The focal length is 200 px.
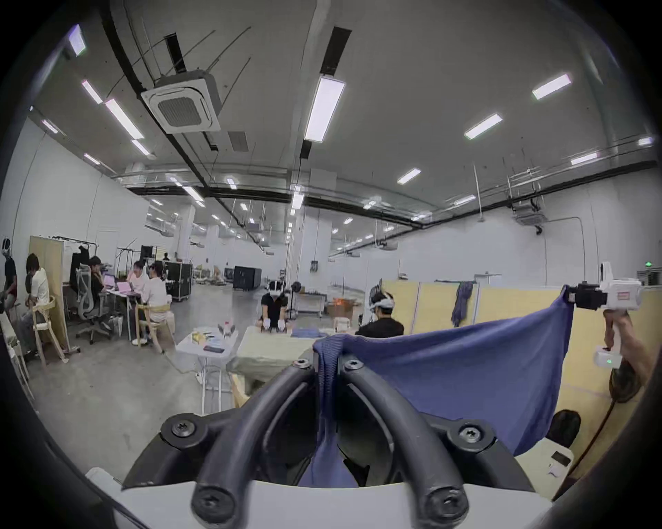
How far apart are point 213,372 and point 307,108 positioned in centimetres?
532.8

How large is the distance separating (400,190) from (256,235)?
6417 millimetres

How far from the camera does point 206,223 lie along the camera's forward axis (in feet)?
23.533

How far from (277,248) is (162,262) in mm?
4551

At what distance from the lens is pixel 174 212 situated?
6242 mm

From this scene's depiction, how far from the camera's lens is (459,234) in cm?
738.6

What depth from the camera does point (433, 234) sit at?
8.635 meters

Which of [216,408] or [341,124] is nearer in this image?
[216,408]

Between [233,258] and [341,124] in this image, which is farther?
[233,258]

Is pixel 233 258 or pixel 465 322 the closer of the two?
pixel 465 322

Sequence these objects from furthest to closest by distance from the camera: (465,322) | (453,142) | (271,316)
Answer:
(453,142) → (271,316) → (465,322)

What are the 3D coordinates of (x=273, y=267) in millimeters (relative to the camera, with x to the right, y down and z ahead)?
(-2458, 68, 8120)

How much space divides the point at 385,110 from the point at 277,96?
2567mm

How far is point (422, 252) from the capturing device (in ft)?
29.934

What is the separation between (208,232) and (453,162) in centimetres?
961.1

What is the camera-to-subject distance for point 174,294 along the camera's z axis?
15.686 feet

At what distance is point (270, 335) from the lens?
2437mm

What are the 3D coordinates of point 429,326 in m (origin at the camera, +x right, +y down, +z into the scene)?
(1.216, 0.761, 2.168)

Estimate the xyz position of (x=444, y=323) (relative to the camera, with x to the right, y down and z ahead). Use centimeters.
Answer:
(128.9, 66.1, 194.4)

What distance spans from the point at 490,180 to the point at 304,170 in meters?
7.133

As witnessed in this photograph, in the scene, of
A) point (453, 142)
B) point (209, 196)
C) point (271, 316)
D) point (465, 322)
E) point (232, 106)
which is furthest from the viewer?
point (209, 196)

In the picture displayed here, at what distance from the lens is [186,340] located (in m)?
1.243

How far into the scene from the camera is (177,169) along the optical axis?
454.7 cm
